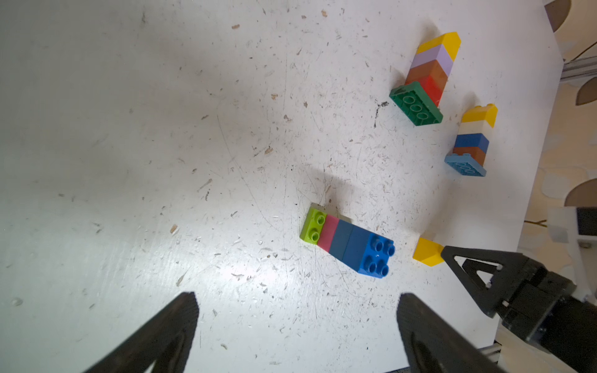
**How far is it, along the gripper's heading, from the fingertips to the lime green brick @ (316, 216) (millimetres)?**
Approximately 107 mm.

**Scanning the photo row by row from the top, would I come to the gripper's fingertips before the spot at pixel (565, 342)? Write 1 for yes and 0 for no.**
1.

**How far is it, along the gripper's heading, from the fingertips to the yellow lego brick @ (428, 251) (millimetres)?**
Approximately 163 mm.

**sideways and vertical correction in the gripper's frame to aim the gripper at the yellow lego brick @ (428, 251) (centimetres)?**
Shift 18.6 cm right and 12.3 cm down.

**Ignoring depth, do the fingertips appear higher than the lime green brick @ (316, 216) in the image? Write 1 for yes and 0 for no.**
0.

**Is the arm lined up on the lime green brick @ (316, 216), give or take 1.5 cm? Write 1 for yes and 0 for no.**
0

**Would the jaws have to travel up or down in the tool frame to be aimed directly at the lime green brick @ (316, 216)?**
It's down in the gripper's frame.

